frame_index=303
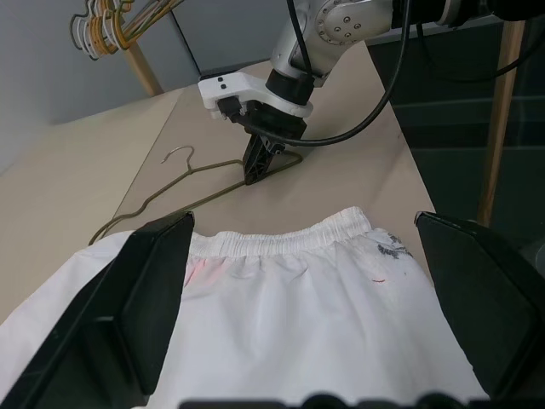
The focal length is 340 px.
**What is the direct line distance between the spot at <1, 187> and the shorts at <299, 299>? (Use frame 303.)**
~683mm

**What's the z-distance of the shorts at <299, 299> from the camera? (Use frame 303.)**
I'd say 257mm.

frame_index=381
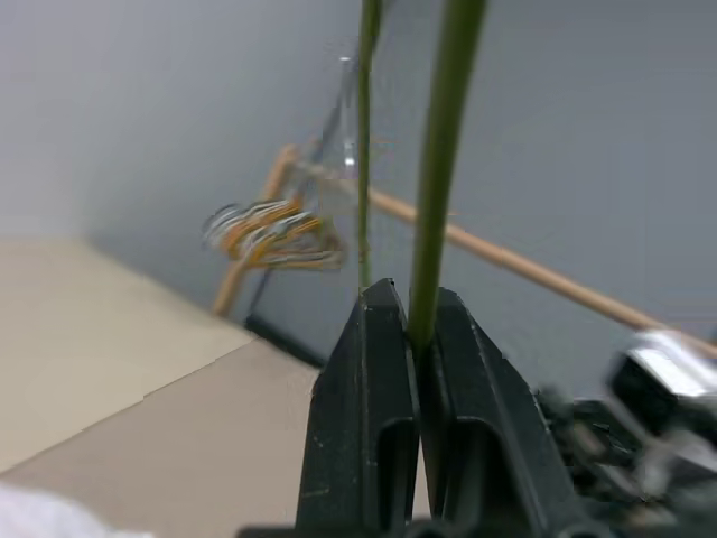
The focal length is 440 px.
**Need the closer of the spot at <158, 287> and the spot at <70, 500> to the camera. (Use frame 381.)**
Pretty sure it's the spot at <70, 500>.

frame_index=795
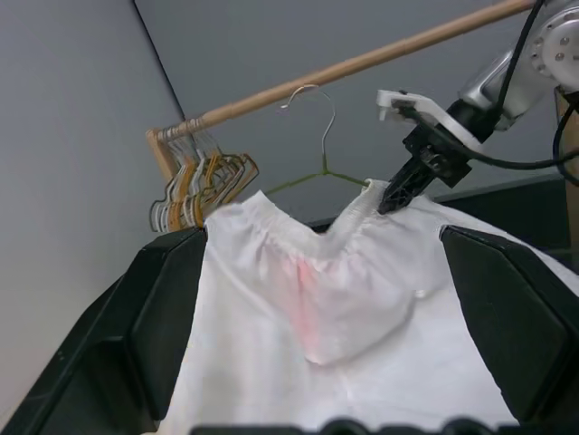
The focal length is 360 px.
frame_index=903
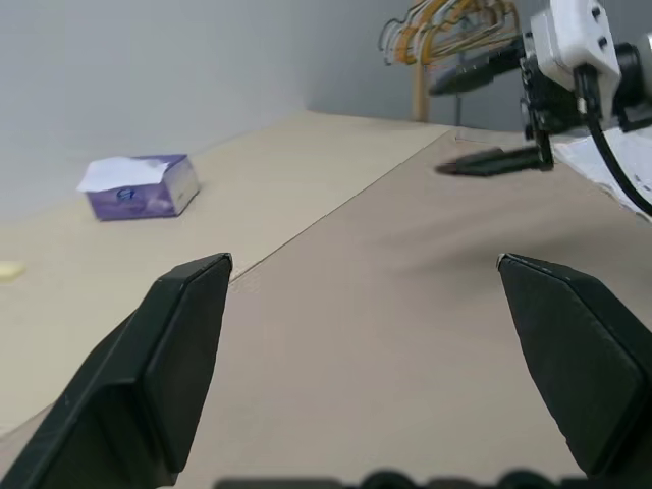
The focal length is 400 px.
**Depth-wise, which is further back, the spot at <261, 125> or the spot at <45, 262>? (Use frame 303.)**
The farther one is the spot at <45, 262>.

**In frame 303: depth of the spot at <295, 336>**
Approximately 237mm.

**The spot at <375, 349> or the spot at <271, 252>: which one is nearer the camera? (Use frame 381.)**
The spot at <375, 349> is closer.

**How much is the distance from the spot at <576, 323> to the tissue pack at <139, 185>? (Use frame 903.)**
Just about 510mm.

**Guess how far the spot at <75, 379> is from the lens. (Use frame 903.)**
I'd say 61mm.

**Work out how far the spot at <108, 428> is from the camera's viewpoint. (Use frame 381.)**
Somewhere near 390mm.

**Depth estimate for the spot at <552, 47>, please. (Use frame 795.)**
It's roughly 292mm from the lens.

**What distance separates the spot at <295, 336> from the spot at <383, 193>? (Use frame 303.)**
It comes to 159mm.

